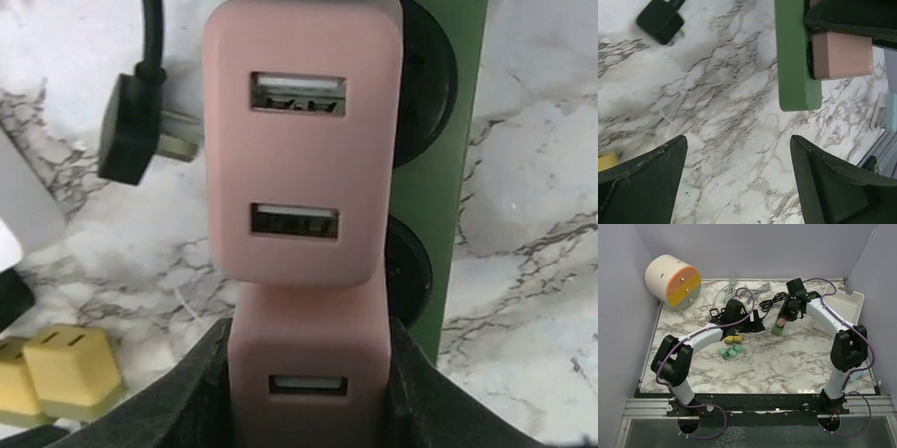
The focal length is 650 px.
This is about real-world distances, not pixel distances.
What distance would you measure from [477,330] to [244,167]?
0.626 feet

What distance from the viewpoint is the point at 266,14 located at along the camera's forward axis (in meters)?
0.09

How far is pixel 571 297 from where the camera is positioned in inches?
9.38

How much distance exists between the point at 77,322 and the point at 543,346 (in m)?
0.24

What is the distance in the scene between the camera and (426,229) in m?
0.16

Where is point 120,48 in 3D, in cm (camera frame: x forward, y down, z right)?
(27.1, -7.2, -7.2)

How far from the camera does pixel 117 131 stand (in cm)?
24.2

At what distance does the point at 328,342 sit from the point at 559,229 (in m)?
0.15

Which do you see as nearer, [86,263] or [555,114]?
[555,114]

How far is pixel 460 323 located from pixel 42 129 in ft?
0.68

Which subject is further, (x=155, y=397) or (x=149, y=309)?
(x=149, y=309)

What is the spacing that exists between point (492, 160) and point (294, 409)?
150 mm

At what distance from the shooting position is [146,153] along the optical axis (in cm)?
24.9

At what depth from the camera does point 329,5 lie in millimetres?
89

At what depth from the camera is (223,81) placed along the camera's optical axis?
0.09 metres

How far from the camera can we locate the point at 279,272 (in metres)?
0.10

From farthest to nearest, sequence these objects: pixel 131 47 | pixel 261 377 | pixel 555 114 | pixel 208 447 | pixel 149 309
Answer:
pixel 149 309 → pixel 131 47 → pixel 555 114 → pixel 261 377 → pixel 208 447

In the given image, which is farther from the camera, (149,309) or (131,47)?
(149,309)

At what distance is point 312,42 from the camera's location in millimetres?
89

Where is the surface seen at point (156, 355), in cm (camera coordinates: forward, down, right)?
(34.1, 6.9, -7.4)

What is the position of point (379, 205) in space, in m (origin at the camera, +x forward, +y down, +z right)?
(0.097, -0.003, 0.012)

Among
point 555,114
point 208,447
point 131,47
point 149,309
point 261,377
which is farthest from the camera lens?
point 149,309

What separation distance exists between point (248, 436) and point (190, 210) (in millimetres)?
193
